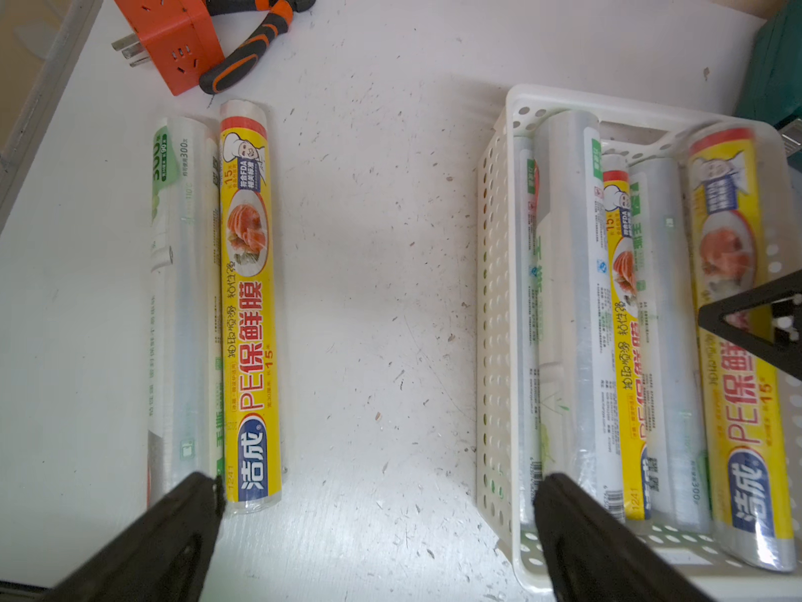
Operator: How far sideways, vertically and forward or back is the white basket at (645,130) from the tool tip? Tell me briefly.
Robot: Travel 9.8 in right, 3.1 in up and 11.1 in forward.
